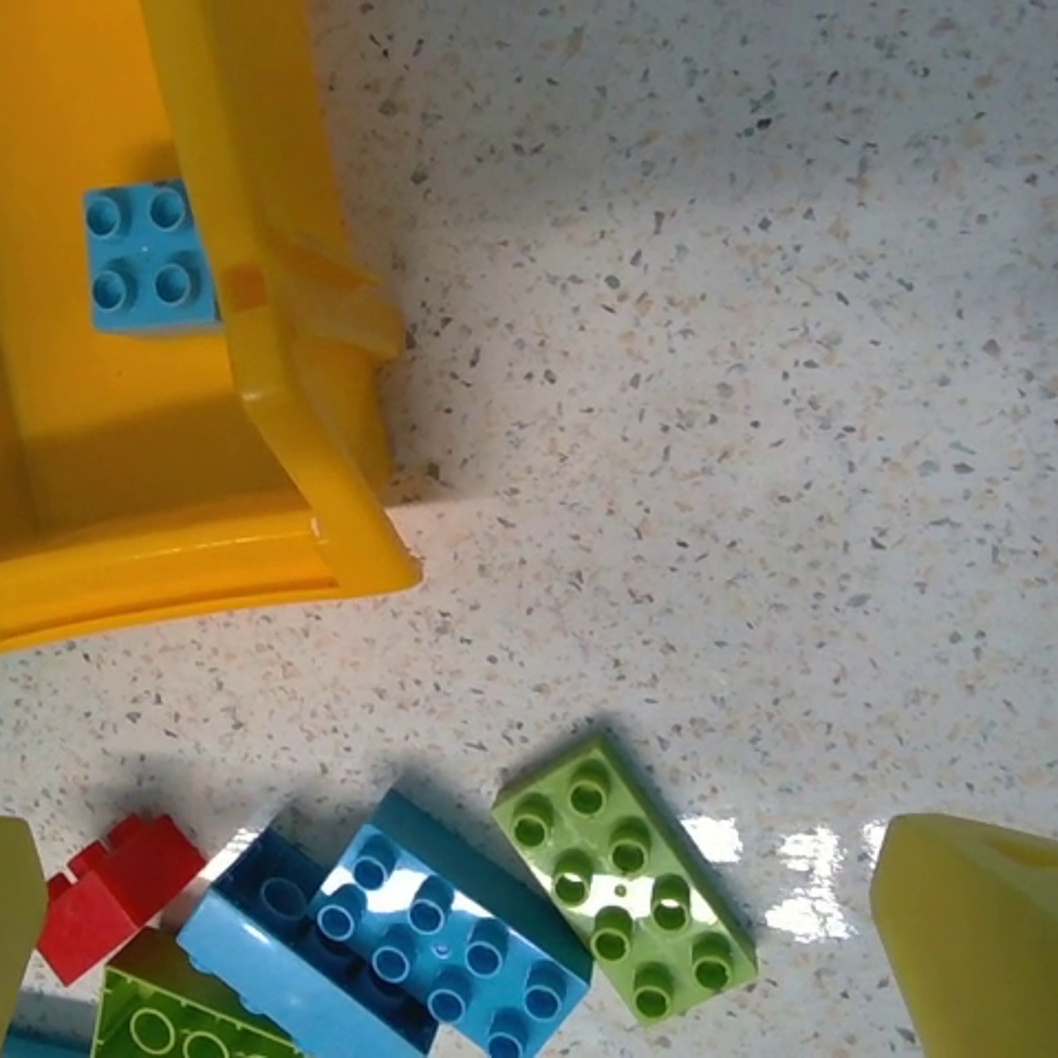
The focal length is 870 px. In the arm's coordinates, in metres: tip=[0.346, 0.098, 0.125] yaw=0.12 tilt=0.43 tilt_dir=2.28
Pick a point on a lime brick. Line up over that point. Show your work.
Lime brick: at (627, 876)
Where the gripper would land: (572, 634)
Gap right in the image: about 0.014 m
Gap up in the image: about -0.052 m
Image right, in the arm's axes = (cos(yaw), sin(yaw)) = (cos(0.12), sin(0.12)) = (0.993, 0.120)
Image up, in the arm's axes = (-sin(yaw), cos(yaw)) = (-0.120, 0.993)
Move = gap right * image right + gap up * image up = 0.014 * (0.993, 0.120) + (-0.052) * (-0.120, 0.993) = (0.020, -0.050) m
Goal = tip + move = (0.346, 0.098) + (0.020, -0.050) = (0.366, 0.048) m
Distance to move = sqrt(0.020^2 + (-0.050)^2) = 0.054 m
Lined up before the move (within 0.02 m)? 0.054 >= 0.02, so no
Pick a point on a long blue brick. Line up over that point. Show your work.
Long blue brick: at (439, 926)
Where the gripper would land: (572, 634)
Gap right in the image: about -0.028 m
Gap up in the image: about -0.065 m
Image right, in the arm's axes = (cos(yaw), sin(yaw)) = (cos(0.12), sin(0.12)) = (0.993, 0.120)
Image up, in the arm's axes = (-sin(yaw), cos(yaw)) = (-0.120, 0.993)
Move = gap right * image right + gap up * image up = -0.028 * (0.993, 0.120) + (-0.065) * (-0.120, 0.993) = (-0.020, -0.068) m
Goal = tip + move = (0.346, 0.098) + (-0.020, -0.068) = (0.326, 0.030) m
Distance to move = sqrt((-0.020)^2 + (-0.068)^2) = 0.071 m
Lined up before the move (within 0.02 m)? 0.071 >= 0.02, so no
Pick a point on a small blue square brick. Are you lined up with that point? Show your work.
Small blue square brick: at (153, 254)
Where the gripper would land: (572, 634)
Gap right in the image: about -0.092 m
Gap up in the image: about 0.088 m
Image right, in the arm's axes = (cos(yaw), sin(yaw)) = (cos(0.12), sin(0.12)) = (0.993, 0.120)
Image up, in the arm's axes = (-sin(yaw), cos(yaw)) = (-0.120, 0.993)
Move = gap right * image right + gap up * image up = -0.092 * (0.993, 0.120) + 0.088 * (-0.120, 0.993) = (-0.102, 0.076) m
Goal = tip + move = (0.346, 0.098) + (-0.102, 0.076) = (0.244, 0.174) m
Distance to move = sqrt((-0.102)^2 + 0.076^2) = 0.127 m
Lined up (within 0.02 m)? 0.127 >= 0.02, so no
